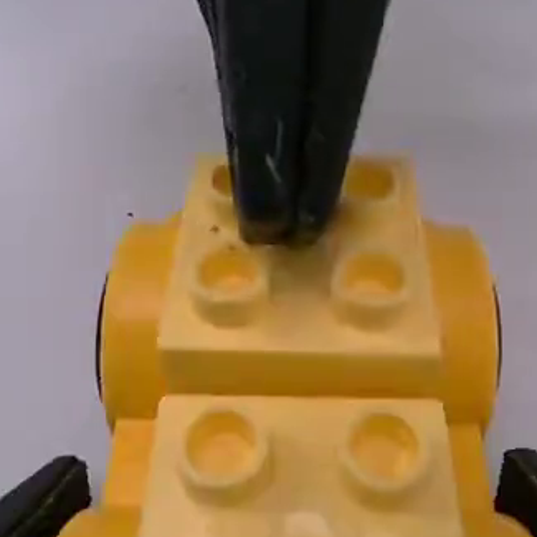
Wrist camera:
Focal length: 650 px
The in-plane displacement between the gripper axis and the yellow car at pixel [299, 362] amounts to 0 mm right and 30 mm up.
